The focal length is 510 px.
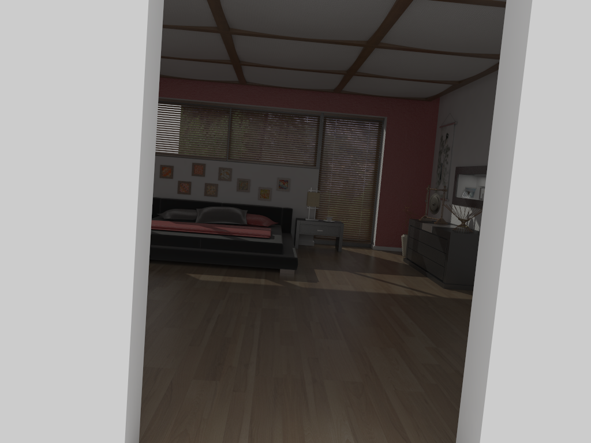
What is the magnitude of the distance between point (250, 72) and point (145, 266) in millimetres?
5306

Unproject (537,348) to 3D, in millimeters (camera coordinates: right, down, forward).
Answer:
(819, 429, 1732)

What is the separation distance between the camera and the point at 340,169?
27.0 feet

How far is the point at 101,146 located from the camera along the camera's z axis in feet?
5.29

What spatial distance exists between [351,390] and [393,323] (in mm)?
1405

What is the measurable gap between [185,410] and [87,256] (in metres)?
0.97

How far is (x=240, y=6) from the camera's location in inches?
157

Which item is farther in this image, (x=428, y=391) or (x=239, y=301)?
(x=239, y=301)

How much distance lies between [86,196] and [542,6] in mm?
1571

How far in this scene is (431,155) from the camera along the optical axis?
8.08 metres

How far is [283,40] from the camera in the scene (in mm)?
4943

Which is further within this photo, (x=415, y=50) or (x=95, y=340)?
(x=415, y=50)

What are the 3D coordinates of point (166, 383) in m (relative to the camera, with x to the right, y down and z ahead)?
(-0.64, 0.80, 2.53)

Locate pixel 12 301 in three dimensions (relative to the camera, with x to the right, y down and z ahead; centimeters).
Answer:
(-91, 26, 165)

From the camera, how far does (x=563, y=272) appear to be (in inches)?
67.3

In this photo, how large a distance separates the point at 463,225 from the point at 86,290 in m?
4.80

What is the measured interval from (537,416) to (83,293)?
1.58 m

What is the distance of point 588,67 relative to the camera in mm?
1650

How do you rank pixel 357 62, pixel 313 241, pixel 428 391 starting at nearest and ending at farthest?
pixel 428 391
pixel 357 62
pixel 313 241

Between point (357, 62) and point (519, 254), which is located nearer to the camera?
point (519, 254)

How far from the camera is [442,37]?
429cm

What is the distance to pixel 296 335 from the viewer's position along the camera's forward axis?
345 cm

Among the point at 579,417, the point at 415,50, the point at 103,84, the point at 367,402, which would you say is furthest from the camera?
the point at 415,50
